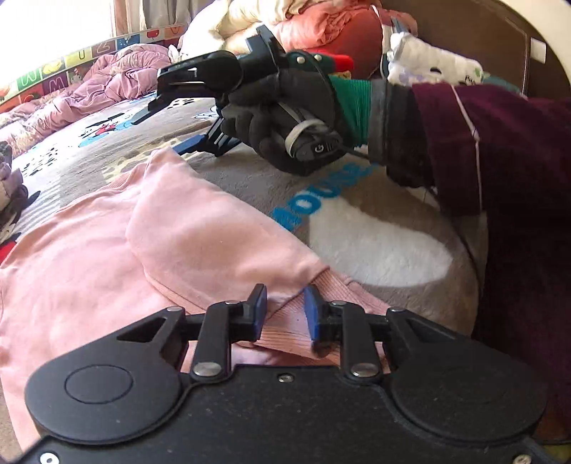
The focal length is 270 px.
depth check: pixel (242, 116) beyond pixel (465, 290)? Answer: Yep
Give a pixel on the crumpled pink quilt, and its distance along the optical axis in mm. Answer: (118, 78), 1014mm
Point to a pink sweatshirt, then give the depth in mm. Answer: (106, 257), 186mm
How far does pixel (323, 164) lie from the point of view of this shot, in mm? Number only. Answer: 255
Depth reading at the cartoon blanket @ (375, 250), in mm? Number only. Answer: 197
